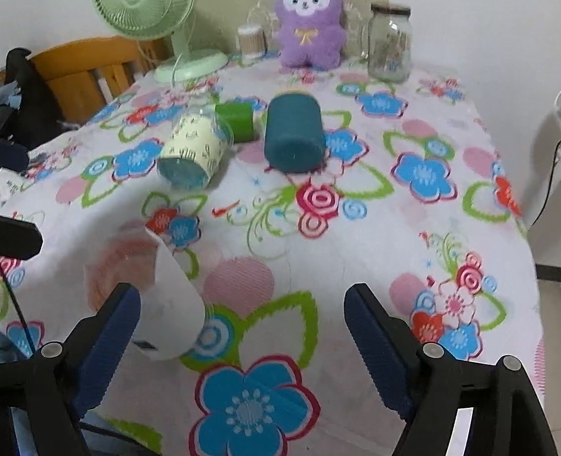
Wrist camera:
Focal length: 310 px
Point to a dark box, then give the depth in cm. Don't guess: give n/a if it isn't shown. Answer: n/a
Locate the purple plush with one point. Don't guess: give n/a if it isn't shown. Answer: <311, 12>
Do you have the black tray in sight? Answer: no
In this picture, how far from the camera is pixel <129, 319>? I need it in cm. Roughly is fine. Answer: 10
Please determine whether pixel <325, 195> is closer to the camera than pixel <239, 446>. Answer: no
